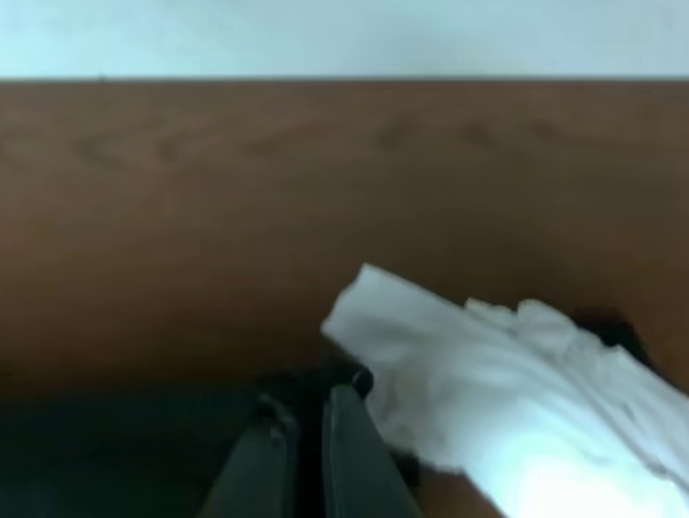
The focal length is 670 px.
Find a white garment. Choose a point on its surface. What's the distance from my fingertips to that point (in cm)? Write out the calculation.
Where the fingertips would meet: pixel (312, 441), depth ≈ 9.5 cm
White garment: pixel (529, 407), depth ≈ 50.5 cm
Forward = object depth − fingertip depth = 50.5 − 9.5 = 41.0 cm
Right of the fingertips ≈ 16.3 cm
Down from the fingertips ≈ 12.6 cm
Distance = √(forward² + right² + down²) = √(41.0² + 16.3² + 12.6²) = 45.9 cm
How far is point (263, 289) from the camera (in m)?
0.63
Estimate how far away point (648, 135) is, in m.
0.70
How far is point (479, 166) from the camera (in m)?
0.69
